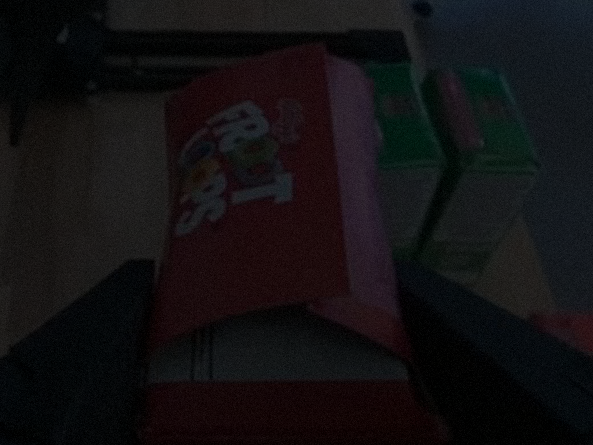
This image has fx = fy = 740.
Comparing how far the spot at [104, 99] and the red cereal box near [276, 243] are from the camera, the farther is the spot at [104, 99].
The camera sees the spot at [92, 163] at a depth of 67.1 cm.
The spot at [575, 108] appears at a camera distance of 211.6 cm.
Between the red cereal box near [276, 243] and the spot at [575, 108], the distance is 218.7 cm.
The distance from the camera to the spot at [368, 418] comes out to 8.5 cm.
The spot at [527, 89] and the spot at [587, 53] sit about 27.8 cm from each other.
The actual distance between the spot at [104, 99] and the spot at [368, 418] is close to 68.4 cm.
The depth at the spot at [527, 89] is 214.1 cm.
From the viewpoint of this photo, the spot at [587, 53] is 226.8 cm away.
